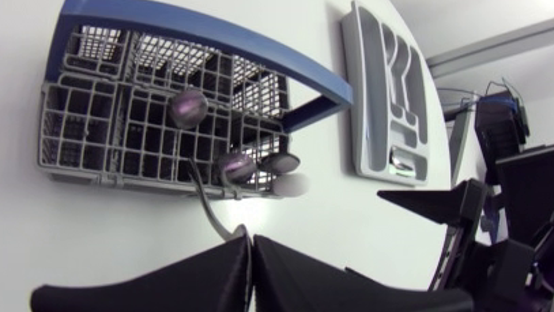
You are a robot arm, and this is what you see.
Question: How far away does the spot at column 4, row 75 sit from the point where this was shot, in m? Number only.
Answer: 0.230

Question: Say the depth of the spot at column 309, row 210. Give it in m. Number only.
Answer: 0.469

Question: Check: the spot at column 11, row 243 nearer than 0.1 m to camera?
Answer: no

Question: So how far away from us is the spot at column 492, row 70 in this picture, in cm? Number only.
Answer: 118.2

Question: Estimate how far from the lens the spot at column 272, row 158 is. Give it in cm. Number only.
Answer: 26.6

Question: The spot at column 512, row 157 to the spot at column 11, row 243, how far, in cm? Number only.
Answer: 141.4

